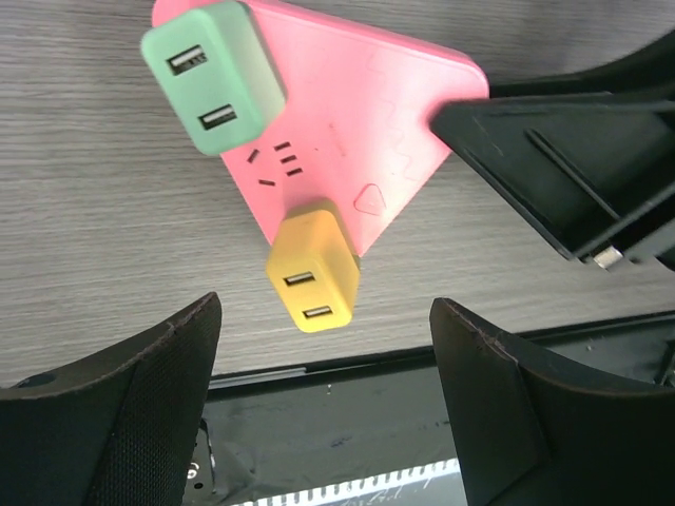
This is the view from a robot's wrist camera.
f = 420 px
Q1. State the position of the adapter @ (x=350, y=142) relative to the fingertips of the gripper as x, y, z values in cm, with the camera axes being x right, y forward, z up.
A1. (0.8, 2.4, 6.5)

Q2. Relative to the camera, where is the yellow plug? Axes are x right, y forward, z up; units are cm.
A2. (-1.0, 15.4, -0.3)

